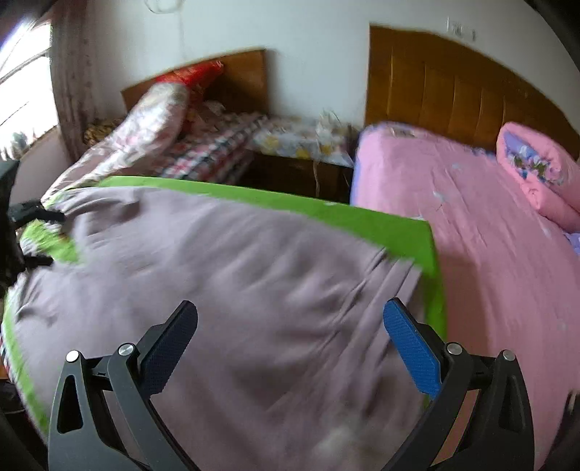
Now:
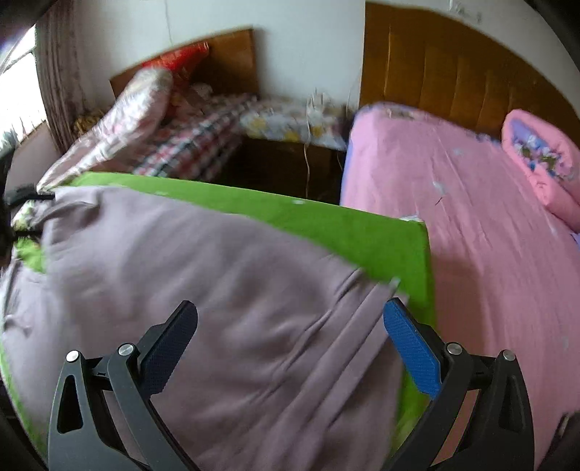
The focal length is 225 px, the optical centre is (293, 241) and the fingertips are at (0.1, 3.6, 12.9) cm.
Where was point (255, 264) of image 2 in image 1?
[301, 249]
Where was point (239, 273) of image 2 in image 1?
[288, 257]
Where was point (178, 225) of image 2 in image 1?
[228, 219]
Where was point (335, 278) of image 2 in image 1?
[367, 256]
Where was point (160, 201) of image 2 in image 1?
[204, 200]
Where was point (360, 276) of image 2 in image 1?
[386, 253]
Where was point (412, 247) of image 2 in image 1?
[420, 239]
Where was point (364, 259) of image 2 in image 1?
[387, 243]
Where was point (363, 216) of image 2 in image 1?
[381, 216]
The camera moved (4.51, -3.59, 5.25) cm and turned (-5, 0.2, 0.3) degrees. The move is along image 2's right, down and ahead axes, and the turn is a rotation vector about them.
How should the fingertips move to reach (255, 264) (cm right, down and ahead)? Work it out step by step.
Same point in image 1: (301, 249)
Lens distortion: small
Without the rotation = (301, 249) rotated by (5, -0.2, -0.3) degrees = (300, 229)
Shift in x = 300 − 255 = 45 px
Pixels from centre = 300 − 293 = 7 px
Depth = (focal length × move right − pixels from centre × move ahead) / shift = (225 × 4.51 − 7 × 5.25) / 45 = (1014.75 − 36.75) / 45 = 978 / 45 = 21.7 cm
Right of the camera = (x − centre x) × depth / focal length = (255 − 293) × 21.7 / 225 = -3.7 cm
Down from the camera = (y − centre y) × depth / focal length = (264 − 241) × 21.7 / 225 = 2.2 cm
Offset = (right, down, depth) − fingertips = (-3.7, 2.2, 21.7) − (0.1, 3.6, 12.9) = (-3.8, -1.4, 8.8) cm
Would the fingertips close on that exact spot? no
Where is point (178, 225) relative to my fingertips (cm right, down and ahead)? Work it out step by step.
Same point in image 1: (228, 219)
Lens distortion: too large to triangulate
Depth ≈ 23.8 cm
Right of the camera ≈ -13.4 cm
Down from the camera ≈ -1.8 cm
Offset = (right, down, depth) − fingertips = (-13.4, -1.8, 23.8) − (0.1, 3.6, 12.9) = (-13.5, -5.4, 10.9) cm
Would the fingertips close on that exact spot? no
